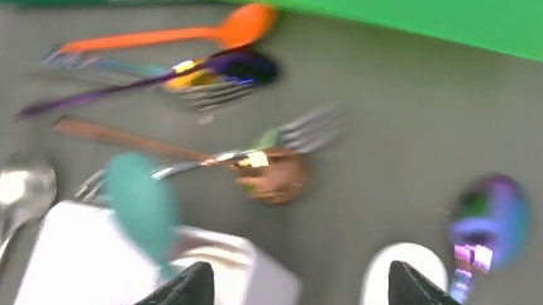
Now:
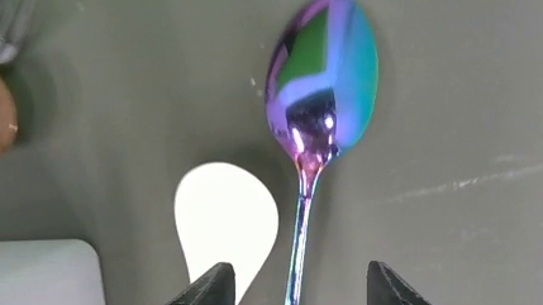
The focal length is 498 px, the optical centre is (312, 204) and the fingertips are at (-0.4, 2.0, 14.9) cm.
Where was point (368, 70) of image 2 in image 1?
[515, 228]
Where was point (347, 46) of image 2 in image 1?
[505, 209]
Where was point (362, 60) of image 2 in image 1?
[513, 220]
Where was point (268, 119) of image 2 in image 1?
[447, 234]
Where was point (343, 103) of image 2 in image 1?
[498, 242]
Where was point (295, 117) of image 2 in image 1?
[465, 237]
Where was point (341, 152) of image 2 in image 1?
[489, 270]
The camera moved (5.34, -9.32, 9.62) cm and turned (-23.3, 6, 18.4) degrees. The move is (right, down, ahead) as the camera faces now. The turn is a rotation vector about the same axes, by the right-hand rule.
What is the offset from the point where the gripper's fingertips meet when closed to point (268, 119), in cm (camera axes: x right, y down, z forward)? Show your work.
Match in image 1: (447, 234)
Lens distortion: small
Corrected for the turn = (447, 234) rotated by (23.3, -6, -18.4) degrees = (370, -10)
Disparity in y = -10 - 119 = -129 px
Pixels from centre = -10 - 204 = -214 px
Depth = (focal length · move down - pixels from centre · move ahead) / disparity = (498 · (-9.32) - (-214) · 9.62) / (-129) = (-4641.36 - (-2058.68)) / (-129) = -2582.68 / (-129) = 20.0 cm
Right of the camera = (x - centre x) · depth / focal length = (268 - 312) · 20.0 / 498 = -1.8 cm
Down from the camera = (y - centre y) · depth / focal length = (119 - 204) · 20.0 / 498 = -3.4 cm
From the fingertips = (right, down, depth) - fingertips = (-1.8, -3.4, 20.0) - (-0.4, 2.0, 14.9) = (-1.4, -5.4, 5.1) cm
Between the fingers? no
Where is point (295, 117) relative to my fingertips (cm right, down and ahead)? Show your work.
Match in image 1: (465, 237)
Lens distortion: small
Corrected for the turn = (465, 237) rotated by (23.3, -6, -18.4) degrees = (388, -13)
Disparity in y = -13 - 117 = -130 px
Pixels from centre = -13 - 204 = -217 px
Depth = (focal length · move down - pixels from centre · move ahead) / disparity = (498 · (-9.32) - (-217) · 9.62) / (-130) = (-4641.36 - (-2087.54)) / (-130) = -2553.82 / (-130) = 19.6 cm
Right of the camera = (x - centre x) · depth / focal length = (295 - 312) · 19.6 / 498 = -0.7 cm
Down from the camera = (y - centre y) · depth / focal length = (117 - 204) · 19.6 / 498 = -3.4 cm
From the fingertips = (right, down, depth) - fingertips = (-0.7, -3.4, 19.6) - (-0.4, 2.0, 14.9) = (-0.3, -5.4, 4.7) cm
Between the fingers? no
